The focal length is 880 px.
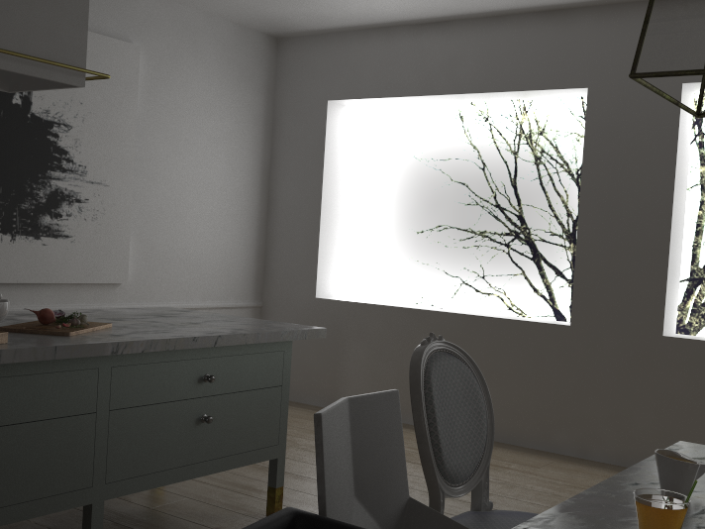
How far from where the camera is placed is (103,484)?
2639 mm

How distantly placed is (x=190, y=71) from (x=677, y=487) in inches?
167

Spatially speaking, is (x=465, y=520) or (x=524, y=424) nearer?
(x=465, y=520)

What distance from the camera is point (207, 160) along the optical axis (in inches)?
214

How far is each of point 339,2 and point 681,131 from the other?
1.97 meters

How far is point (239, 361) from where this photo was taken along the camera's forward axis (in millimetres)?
3074

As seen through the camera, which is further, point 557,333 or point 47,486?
point 557,333

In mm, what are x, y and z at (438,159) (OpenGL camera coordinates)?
(549, 667, -5606)

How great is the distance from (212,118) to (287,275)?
1.12 metres

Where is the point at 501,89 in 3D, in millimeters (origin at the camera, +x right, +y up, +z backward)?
(834, 976, -4893)

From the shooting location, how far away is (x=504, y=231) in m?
5.31

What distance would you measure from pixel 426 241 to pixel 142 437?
3.19 m

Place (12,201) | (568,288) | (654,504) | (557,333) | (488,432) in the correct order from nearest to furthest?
(654,504)
(488,432)
(12,201)
(557,333)
(568,288)

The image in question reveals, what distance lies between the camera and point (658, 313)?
435cm

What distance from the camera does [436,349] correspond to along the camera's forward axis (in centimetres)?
221

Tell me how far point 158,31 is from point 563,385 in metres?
3.01

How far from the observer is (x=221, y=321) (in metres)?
3.32

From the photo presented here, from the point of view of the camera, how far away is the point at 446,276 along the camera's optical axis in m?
5.55

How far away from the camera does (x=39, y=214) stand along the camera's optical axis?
4.49 m

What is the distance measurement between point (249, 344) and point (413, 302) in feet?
8.83

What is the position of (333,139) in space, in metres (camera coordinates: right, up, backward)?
(-0.12, 0.81, -5.69)

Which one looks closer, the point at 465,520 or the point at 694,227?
the point at 465,520

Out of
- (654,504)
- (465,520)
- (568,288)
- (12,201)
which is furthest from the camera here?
(568,288)
